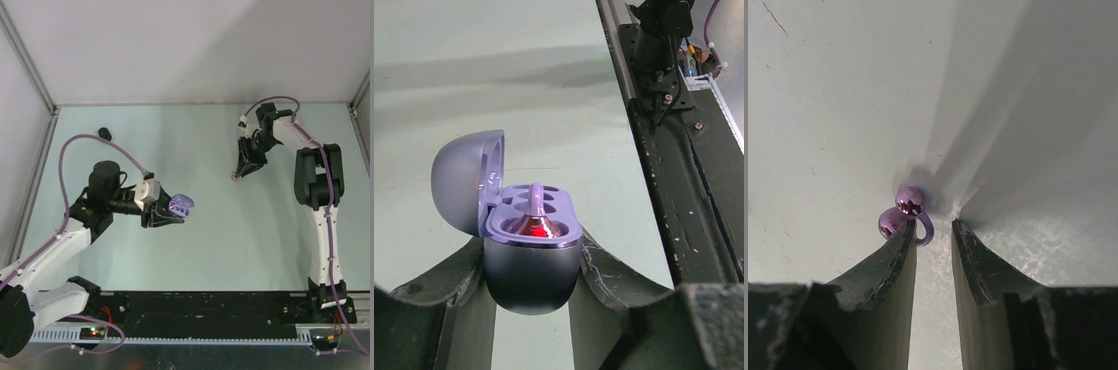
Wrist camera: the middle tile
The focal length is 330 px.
In this picture, how far from the camera is the surface at <743, 25>? -> 0.574 m.
In this picture, how far from the camera is the charging case at pixel <533, 266>? -> 0.085 m.
In this picture, how far from the camera is the black base rail at pixel <689, 192>? -> 0.395 m.
In this picture, how far from the camera is the surface at <678, 181>? -> 0.404 m.
In this picture, how far from the camera is the surface at <431, 222>? -> 0.372 m.
In this picture, how far from the camera is the surface at <436, 229>? -> 0.367 m.
Give me the depth of the surface at <488, 63>. -> 0.520 m.
